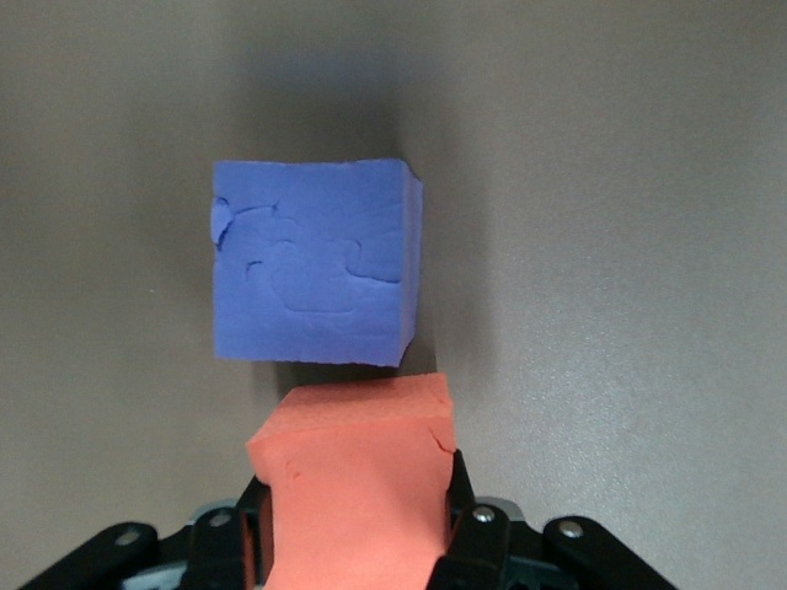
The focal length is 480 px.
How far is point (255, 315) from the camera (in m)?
0.15
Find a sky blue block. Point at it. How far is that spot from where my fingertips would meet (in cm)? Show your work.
Where the fingertips would meet: at (364, 470), depth ≈ 16.4 cm
Sky blue block: at (317, 240), depth ≈ 14.1 cm
Forward = object depth - fingertip depth = 14.1 - 16.4 = -2.3 cm
Right of the fingertips ≈ -1.2 cm
Down from the fingertips ≈ -7.7 cm
Total distance = sqrt(forward^2 + right^2 + down^2) = sqrt((-2.3)^2 + (-1.2)^2 + (-7.7)^2) = 8.1 cm
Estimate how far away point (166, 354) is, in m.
0.22
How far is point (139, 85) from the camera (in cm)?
20.6
